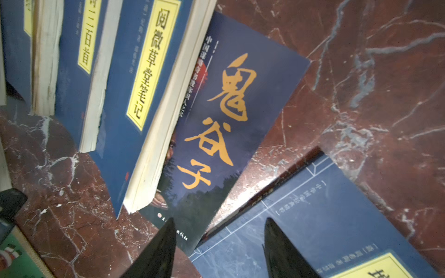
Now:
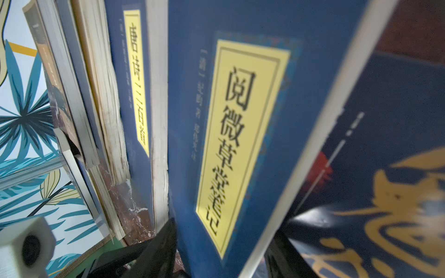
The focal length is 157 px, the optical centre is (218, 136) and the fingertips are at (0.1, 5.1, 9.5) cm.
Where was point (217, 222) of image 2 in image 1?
[141, 108]
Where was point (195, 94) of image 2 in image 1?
[138, 26]
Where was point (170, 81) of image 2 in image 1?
[122, 14]
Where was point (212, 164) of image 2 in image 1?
[143, 68]
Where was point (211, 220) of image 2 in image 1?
[137, 110]
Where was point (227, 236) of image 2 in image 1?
[146, 113]
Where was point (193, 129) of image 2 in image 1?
[133, 50]
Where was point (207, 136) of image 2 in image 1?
[143, 51]
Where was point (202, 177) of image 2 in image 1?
[135, 82]
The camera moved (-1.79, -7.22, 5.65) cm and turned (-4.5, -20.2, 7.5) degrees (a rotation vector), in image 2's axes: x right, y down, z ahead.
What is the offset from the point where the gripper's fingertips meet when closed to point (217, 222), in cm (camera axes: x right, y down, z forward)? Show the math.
Match in image 1: (141, 108)
Lens distortion: small
Without the rotation = (141, 108) rotated by (4.5, 20.2, -7.5) degrees = (198, 105)
Disparity in y = 105 - 222 = -117 px
Pixels from centre = 105 - 136 = -31 px
Depth = (focal length * move down - pixels from centre * move ahead) / disparity = (157 * (-7.22) - (-31) * 5.65) / (-117) = (-1133.54 - (-175.15)) / (-117) = -958.39 / (-117) = 8.2 cm
Right of the camera ≈ -0.1 cm
Down from the camera ≈ 4.2 cm
From the fingertips = (right, down, depth) - fingertips = (-0.1, 4.2, 8.2) - (0.1, 5.1, 9.5) = (-0.2, -0.9, -1.3) cm
Would closing now pinch that exact spot? maybe
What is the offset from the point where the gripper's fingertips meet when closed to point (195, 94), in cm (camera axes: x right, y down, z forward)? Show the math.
Match in image 1: (138, 26)
Lens distortion: small, but non-square pixels can throw off triangulation
Estimated depth ≈ 7.7 cm
Right of the camera ≈ -1.2 cm
Down from the camera ≈ -1.9 cm
From the fingertips = (right, down, depth) - fingertips = (-1.2, -1.9, 7.7) - (0.1, 5.1, 9.5) = (-1.3, -7.0, -1.8) cm
Would closing now pinch that exact spot? no
